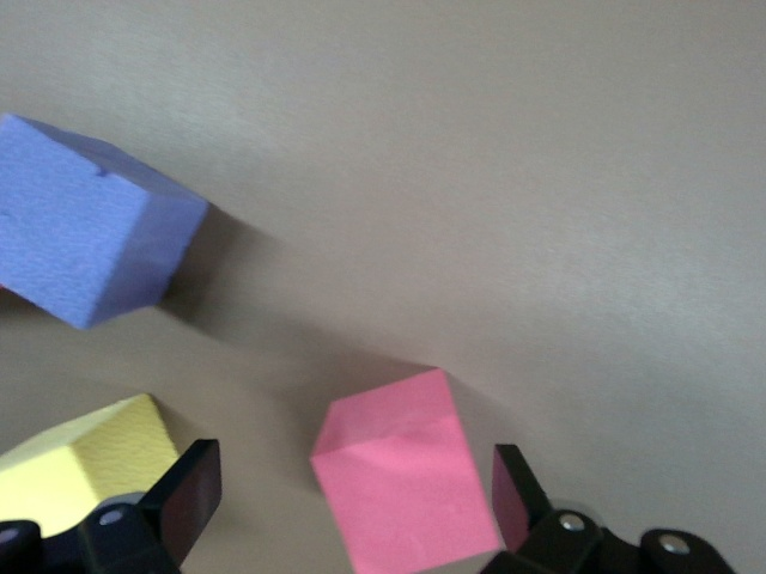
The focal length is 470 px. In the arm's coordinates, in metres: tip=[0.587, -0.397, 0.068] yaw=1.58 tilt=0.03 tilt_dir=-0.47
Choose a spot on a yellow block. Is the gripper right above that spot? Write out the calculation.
Yellow block: pixel (72, 472)
Going straight down, the gripper lands at: (360, 449)
Gap right in the image: about -0.115 m
Gap up in the image: about -0.009 m
Image right, in the arm's axes = (cos(yaw), sin(yaw)) = (cos(1.58), sin(1.58)) = (-0.009, 1.000)
Image up, in the arm's axes = (-sin(yaw), cos(yaw)) = (-1.000, -0.009)
Move = gap right * image right + gap up * image up = -0.115 * (-0.009, 1.000) + (-0.009) * (-1.000, -0.009) = (0.010, -0.115) m
Target = tip + move = (0.587, -0.397) + (0.010, -0.115) = (0.597, -0.512) m
Distance to move = sqrt(0.010^2 + (-0.115)^2) = 0.115 m
Lined up (within 0.02 m)? 0.115 >= 0.02, so no
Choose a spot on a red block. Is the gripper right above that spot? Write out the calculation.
Red block: pixel (407, 478)
Going straight down, the gripper lands at: (360, 449)
Gap right in the image: about 0.018 m
Gap up in the image: about -0.012 m
Image right, in the arm's axes = (cos(yaw), sin(yaw)) = (cos(1.58), sin(1.58)) = (-0.009, 1.000)
Image up, in the arm's axes = (-sin(yaw), cos(yaw)) = (-1.000, -0.009)
Move = gap right * image right + gap up * image up = 0.018 * (-0.009, 1.000) + (-0.012) * (-1.000, -0.009) = (0.012, 0.018) m
Target = tip + move = (0.587, -0.397) + (0.012, 0.018) = (0.599, -0.379) m
Distance to move = sqrt(0.012^2 + 0.018^2) = 0.022 m
Lined up (within 0.02 m)? 0.022 >= 0.02, so no
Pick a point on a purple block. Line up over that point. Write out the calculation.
Purple block: pixel (90, 227)
Going straight down, the gripper lands at: (360, 449)
Gap right in the image: about -0.096 m
Gap up in the image: about 0.087 m
Image right, in the arm's axes = (cos(yaw), sin(yaw)) = (cos(1.58), sin(1.58)) = (-0.009, 1.000)
Image up, in the arm's axes = (-sin(yaw), cos(yaw)) = (-1.000, -0.009)
Move = gap right * image right + gap up * image up = -0.096 * (-0.009, 1.000) + 0.087 * (-1.000, -0.009) = (-0.086, -0.097) m
Target = tip + move = (0.587, -0.397) + (-0.086, -0.097) = (0.501, -0.494) m
Distance to move = sqrt((-0.086)^2 + (-0.097)^2) = 0.130 m
Lined up before moving (within 0.02 m)? 0.130 >= 0.02, so no
